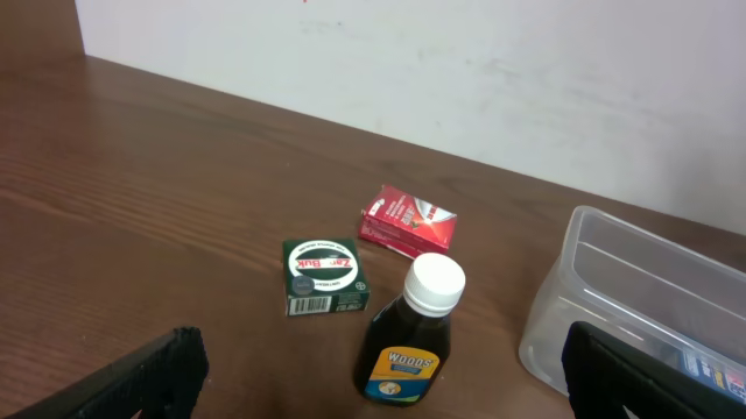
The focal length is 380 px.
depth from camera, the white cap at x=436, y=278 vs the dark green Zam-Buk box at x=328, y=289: closer
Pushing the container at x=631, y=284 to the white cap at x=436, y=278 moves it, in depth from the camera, closer
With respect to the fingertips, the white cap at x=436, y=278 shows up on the right side of the frame.
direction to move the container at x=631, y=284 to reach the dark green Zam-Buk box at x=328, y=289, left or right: left
